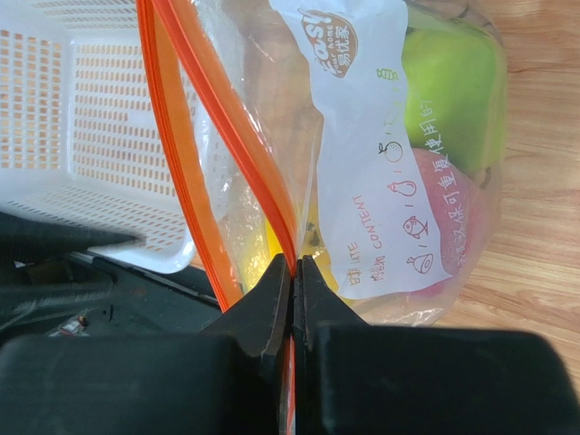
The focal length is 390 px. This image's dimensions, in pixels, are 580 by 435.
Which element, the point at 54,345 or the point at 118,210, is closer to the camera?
the point at 54,345

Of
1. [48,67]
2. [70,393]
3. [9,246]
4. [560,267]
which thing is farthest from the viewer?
[48,67]

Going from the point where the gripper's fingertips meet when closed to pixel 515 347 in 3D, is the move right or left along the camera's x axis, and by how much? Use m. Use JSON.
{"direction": "right", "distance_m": 0.019}

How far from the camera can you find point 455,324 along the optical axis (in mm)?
342

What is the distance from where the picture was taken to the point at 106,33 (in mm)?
468

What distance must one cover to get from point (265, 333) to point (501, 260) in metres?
0.304

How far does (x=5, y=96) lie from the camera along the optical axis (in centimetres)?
47.9

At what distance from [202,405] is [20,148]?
59.0 cm

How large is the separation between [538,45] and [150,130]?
1.300ft

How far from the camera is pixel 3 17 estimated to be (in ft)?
1.463

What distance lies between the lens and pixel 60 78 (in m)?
0.515

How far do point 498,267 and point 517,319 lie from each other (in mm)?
45

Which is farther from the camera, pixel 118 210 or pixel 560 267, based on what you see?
pixel 118 210

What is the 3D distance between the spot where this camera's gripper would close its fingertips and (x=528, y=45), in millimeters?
278

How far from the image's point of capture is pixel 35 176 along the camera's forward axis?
20.32 inches

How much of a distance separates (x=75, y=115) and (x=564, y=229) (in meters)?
0.570

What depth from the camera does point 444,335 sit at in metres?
0.034

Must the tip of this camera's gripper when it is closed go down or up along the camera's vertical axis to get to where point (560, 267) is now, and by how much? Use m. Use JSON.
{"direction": "down", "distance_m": 0.023}

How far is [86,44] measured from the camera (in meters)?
0.498

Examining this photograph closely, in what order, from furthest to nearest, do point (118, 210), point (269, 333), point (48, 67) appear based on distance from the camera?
point (48, 67) → point (118, 210) → point (269, 333)

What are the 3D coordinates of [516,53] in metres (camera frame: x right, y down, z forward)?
(0.176, -0.128, 0.298)

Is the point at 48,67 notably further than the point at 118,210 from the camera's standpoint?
Yes

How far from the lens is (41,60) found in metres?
0.498

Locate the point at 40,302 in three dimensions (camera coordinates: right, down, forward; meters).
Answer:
(-0.110, 0.037, 0.171)

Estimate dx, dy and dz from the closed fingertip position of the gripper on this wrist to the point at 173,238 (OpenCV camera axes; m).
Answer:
(-0.115, 0.004, 0.236)

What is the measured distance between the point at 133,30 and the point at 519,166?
16.76 inches

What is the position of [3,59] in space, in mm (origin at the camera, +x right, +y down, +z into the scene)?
(-346, -191, 467)
